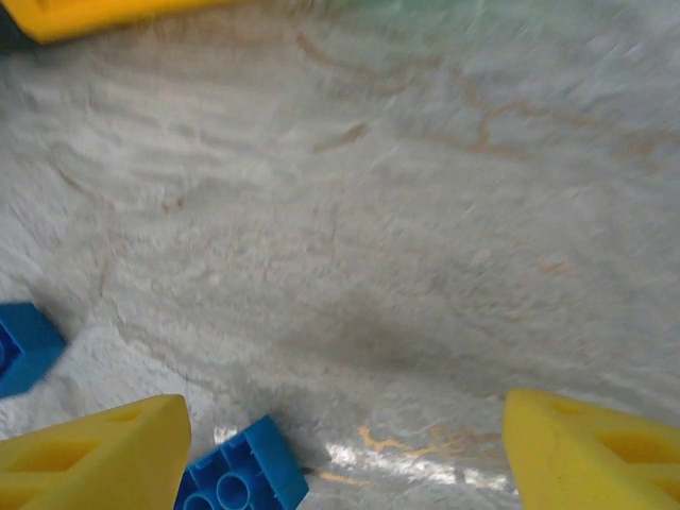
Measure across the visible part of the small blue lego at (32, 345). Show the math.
Real span ≈ 3.7 cm
Opposite edges: (32, 305), (32, 386)
Apparent span = 386 - 305 = 81 px
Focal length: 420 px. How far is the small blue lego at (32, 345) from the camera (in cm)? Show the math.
Depth = focal length · real span / apparent span = 420 · 3.7 / 81 = 19.2 cm
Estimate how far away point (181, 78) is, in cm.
18.8
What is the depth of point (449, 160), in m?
0.153
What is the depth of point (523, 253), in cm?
14.4
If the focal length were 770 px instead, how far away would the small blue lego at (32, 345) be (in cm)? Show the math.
Depth = focal length · real span / apparent span = 770 · 3.7 / 81 = 35.2 cm
